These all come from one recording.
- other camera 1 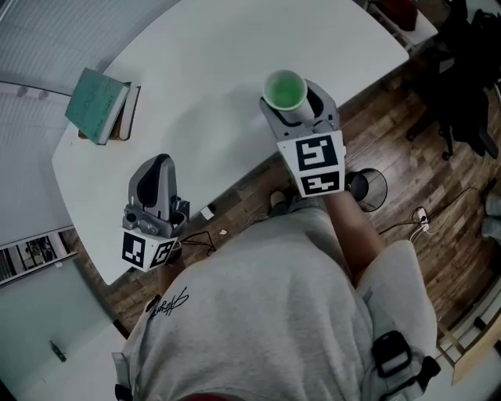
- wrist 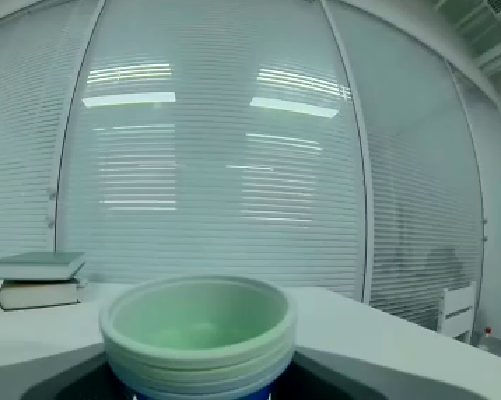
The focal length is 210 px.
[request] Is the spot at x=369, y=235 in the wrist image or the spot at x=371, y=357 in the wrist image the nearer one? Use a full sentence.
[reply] Checking the spot at x=369, y=235 in the wrist image against the spot at x=371, y=357 in the wrist image, the one with less depth is the spot at x=371, y=357 in the wrist image.
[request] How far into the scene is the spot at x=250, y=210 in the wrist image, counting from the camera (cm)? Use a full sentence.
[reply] The distance from the camera to the spot at x=250, y=210 in the wrist image is 66.2 cm.
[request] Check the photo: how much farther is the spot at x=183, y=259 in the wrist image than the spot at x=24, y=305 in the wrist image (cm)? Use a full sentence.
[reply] Compared with the spot at x=24, y=305 in the wrist image, the spot at x=183, y=259 in the wrist image is farther from the lens by 38.0 cm.
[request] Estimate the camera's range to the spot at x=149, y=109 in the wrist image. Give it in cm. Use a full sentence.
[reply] The range from the camera to the spot at x=149, y=109 in the wrist image is 64.4 cm.
